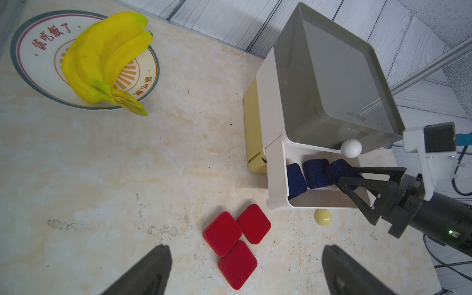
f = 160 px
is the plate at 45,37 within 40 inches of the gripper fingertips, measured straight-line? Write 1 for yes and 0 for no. 1
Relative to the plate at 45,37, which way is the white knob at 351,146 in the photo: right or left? right
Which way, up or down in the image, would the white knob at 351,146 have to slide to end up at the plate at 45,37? up
